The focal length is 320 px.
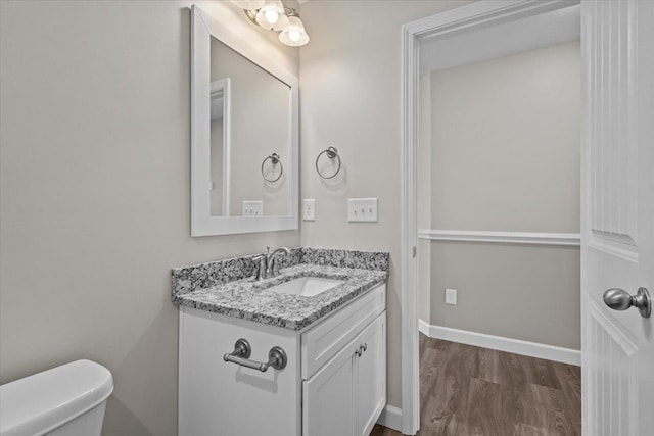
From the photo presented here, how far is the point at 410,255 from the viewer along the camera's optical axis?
165cm

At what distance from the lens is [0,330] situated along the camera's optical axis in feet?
2.63

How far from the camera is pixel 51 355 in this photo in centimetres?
89

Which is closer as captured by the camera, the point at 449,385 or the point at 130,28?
the point at 130,28

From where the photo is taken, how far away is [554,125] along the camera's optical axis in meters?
2.45

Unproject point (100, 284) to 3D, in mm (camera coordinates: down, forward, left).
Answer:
(207, 1006, 704)

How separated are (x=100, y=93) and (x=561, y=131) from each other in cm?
286

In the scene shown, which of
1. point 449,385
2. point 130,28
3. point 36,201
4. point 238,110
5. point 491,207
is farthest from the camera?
point 491,207

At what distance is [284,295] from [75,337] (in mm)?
638

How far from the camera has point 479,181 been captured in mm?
2729

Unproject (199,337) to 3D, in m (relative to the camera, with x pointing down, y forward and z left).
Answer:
(0.43, 1.17, 0.46)

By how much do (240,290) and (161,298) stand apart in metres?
0.28

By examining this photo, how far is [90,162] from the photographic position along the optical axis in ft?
3.22

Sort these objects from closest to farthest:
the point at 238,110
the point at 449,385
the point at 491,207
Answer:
the point at 238,110 → the point at 449,385 → the point at 491,207

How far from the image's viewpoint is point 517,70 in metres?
2.59

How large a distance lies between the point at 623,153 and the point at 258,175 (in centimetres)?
141

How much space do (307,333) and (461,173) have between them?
7.62 ft

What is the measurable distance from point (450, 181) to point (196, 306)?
240 cm

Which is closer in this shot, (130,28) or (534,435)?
(130,28)

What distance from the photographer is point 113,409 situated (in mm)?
1033

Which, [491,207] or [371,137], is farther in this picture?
[491,207]

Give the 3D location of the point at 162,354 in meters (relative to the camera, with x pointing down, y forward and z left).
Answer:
(0.50, 1.18, 0.60)

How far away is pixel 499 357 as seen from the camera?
2.49 meters
